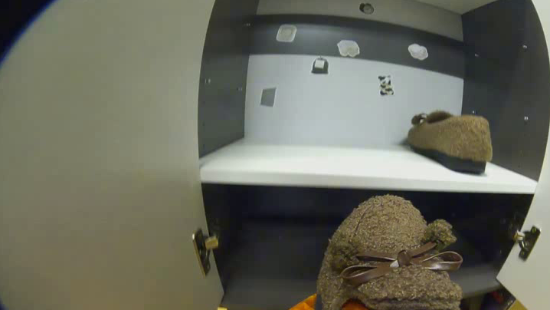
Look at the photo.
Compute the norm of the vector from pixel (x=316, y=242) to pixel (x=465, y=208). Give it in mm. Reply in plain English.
The straight-line distance between pixel (x=316, y=242) and pixel (x=465, y=208) is 322 millimeters.
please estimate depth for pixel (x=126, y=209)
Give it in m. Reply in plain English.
The range from the camera to pixel (x=126, y=209) is 0.137 meters.
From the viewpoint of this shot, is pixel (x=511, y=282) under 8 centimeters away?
No.
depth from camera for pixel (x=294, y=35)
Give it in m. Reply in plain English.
In this image, the depth of pixel (x=294, y=35) is roughly 0.463 meters.
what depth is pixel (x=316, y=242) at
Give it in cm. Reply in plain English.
Along the camera's viewing axis, pixel (x=316, y=242) is 41.4 centimeters out.
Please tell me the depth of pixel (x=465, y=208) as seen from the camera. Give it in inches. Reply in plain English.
The estimated depth of pixel (x=465, y=208) from the camera is 14.9 inches.
